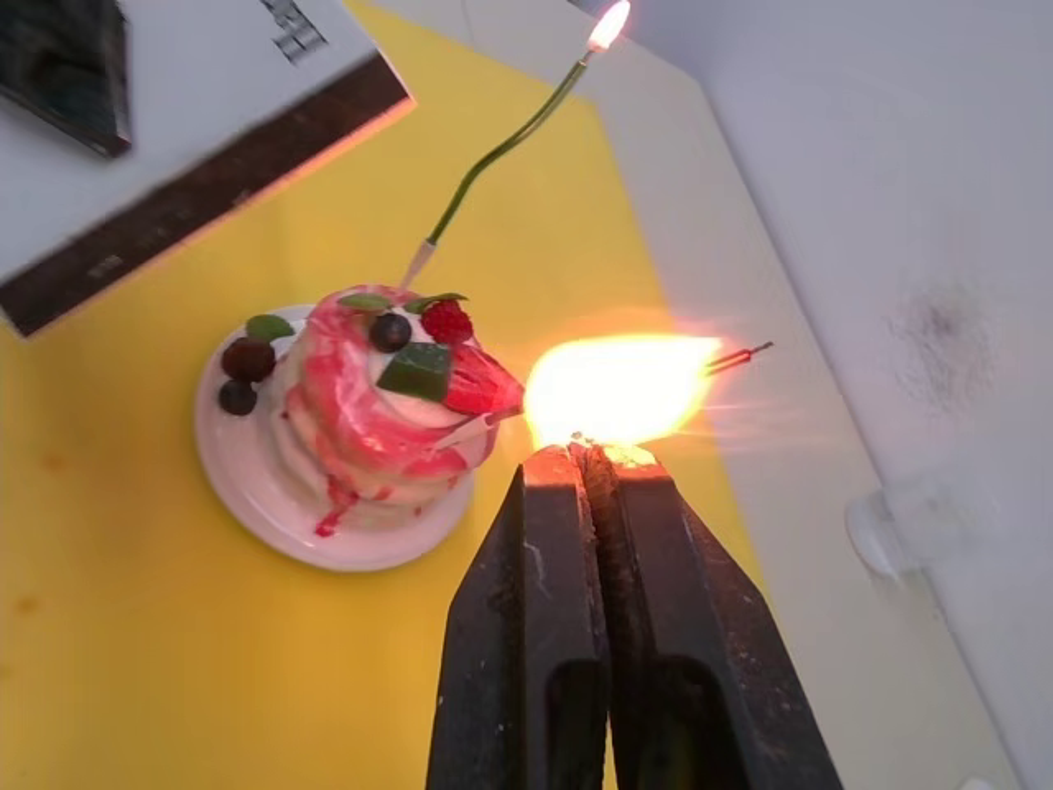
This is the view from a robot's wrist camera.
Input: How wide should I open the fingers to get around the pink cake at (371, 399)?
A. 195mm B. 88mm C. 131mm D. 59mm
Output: B
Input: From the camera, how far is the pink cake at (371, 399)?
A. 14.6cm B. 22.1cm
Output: B
